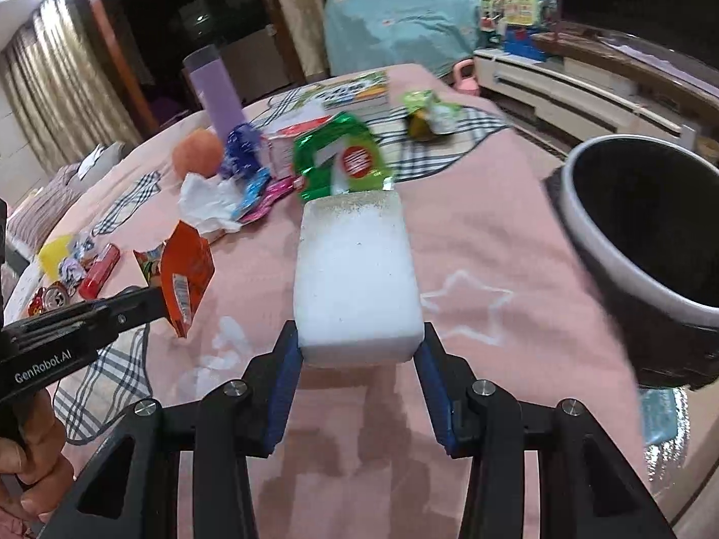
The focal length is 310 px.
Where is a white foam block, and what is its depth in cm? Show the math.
Location: (356, 295)
Edges: (294, 284), (414, 274)
Apparent span = sqrt((414 - 294)**2 + (284 - 274)**2) = 120 px
Actual span ~ 4.5 cm
Depth = focal length * actual span / apparent span = 310 * 4.5 / 120 = 11.6 cm
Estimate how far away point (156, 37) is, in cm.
248.1
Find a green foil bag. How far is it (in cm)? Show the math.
Location: (339, 157)
Edges: (293, 161), (378, 149)
Apparent span = sqrt((378 - 293)**2 + (161 - 149)**2) = 86 px
Actual span ~ 6.6 cm
Depth = focal length * actual span / apparent span = 310 * 6.6 / 86 = 23.8 cm
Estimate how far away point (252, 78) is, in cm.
322.4
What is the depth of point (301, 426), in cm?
14.4
